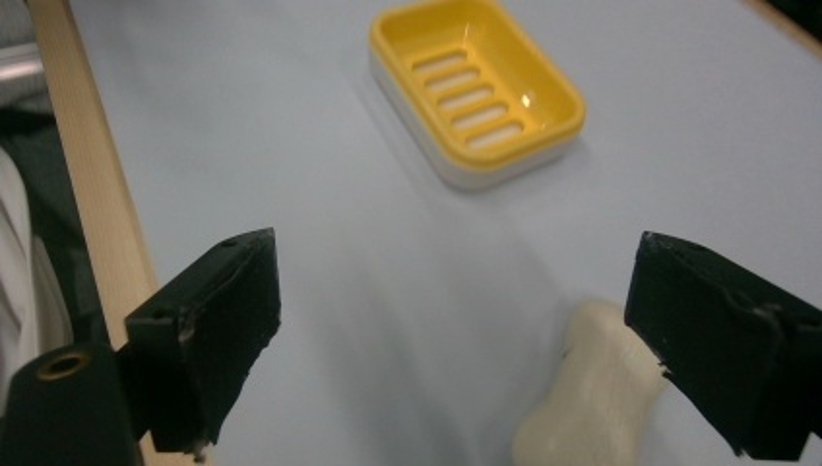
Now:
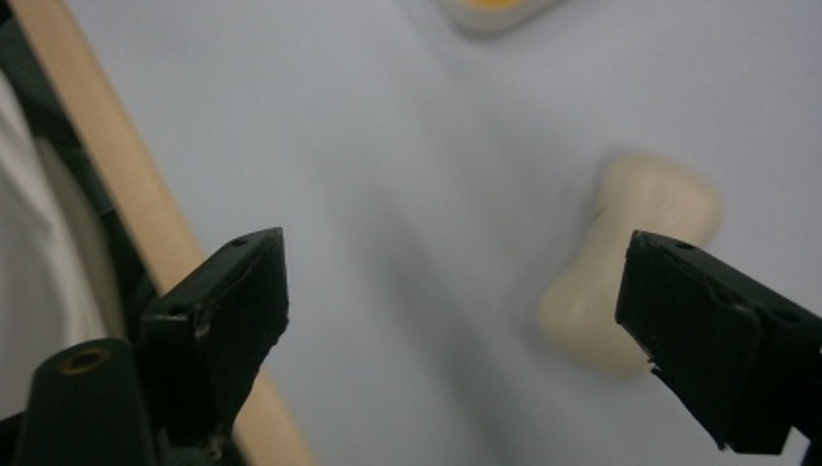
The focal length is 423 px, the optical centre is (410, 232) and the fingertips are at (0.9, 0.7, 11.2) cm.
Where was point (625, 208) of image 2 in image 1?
[591, 348]
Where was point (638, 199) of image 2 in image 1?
[602, 338]
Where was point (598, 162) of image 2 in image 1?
[565, 306]
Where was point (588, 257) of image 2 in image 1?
[559, 393]
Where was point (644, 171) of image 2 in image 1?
[606, 315]
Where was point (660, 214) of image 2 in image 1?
[620, 357]
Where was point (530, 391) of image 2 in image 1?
out of view
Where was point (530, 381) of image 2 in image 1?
out of view
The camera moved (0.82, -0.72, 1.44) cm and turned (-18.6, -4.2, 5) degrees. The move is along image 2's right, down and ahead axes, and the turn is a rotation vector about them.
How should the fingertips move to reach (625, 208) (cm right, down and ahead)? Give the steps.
In image 1: (591, 348)
Lens distortion: small, but the parallax is too slight for a reliable depth
Estimated depth ≈ 16.9 cm
Right of the camera = (x - centre x) * depth / focal length = (625 - 410) * 16.9 / 423 = 8.6 cm
Down from the camera = (y - centre y) * depth / focal length = (208 - 232) * 16.9 / 423 = -1.0 cm
From the fingertips = (right, down, depth) - fingertips = (8.6, -1.0, 16.9) - (0.9, 0.7, 11.2) = (7.7, -1.7, 5.7) cm
Would closing now pinch that exact spot? no
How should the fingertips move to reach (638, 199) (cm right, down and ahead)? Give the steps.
In image 1: (602, 338)
Lens distortion: small, but the parallax is too slight for a reliable depth
Estimated depth ≈ 16.7 cm
Right of the camera = (x - centre x) * depth / focal length = (638 - 410) * 16.7 / 423 = 9.0 cm
Down from the camera = (y - centre y) * depth / focal length = (199 - 232) * 16.7 / 423 = -1.3 cm
From the fingertips = (right, down, depth) - fingertips = (9.0, -1.3, 16.7) - (0.9, 0.7, 11.2) = (8.1, -2.0, 5.5) cm
Would closing now pinch that exact spot? no
